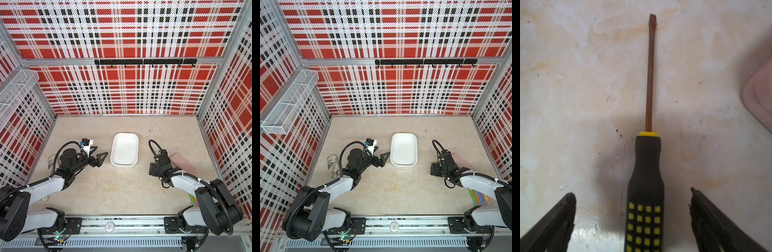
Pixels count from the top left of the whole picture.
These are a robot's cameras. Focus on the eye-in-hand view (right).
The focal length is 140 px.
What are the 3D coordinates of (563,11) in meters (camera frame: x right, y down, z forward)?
(-0.085, -0.110, 0.135)

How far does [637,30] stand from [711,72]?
0.242ft

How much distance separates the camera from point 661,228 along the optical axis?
0.088m

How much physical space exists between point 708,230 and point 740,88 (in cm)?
9.5

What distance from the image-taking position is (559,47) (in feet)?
0.428

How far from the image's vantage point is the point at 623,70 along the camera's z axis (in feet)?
0.410

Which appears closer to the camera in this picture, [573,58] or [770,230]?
[770,230]

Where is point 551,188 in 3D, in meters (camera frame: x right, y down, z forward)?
(-0.082, 0.051, 0.116)

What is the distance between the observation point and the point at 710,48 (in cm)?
12.2

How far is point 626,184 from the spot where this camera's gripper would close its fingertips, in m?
0.020

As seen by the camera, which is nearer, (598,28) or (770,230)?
(770,230)

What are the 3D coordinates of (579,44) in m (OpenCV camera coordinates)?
(-0.065, -0.074, 0.130)

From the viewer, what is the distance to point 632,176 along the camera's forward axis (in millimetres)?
95

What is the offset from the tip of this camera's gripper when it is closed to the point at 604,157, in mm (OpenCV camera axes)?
(-25, -24, 23)

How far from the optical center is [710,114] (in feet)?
0.380

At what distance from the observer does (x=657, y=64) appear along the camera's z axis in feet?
0.405

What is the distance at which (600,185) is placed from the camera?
0.376ft

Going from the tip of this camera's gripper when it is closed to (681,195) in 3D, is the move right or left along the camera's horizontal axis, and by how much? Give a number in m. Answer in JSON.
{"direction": "right", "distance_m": 0.037}

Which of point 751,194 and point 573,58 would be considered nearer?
point 751,194

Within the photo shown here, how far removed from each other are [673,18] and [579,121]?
120 millimetres

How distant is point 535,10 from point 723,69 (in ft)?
0.635

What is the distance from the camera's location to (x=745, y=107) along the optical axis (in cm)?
11.4

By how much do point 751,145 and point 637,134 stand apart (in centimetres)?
8.3

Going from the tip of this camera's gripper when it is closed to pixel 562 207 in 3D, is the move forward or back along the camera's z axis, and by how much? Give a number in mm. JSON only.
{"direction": "back", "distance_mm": 19}

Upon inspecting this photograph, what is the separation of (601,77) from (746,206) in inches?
5.74
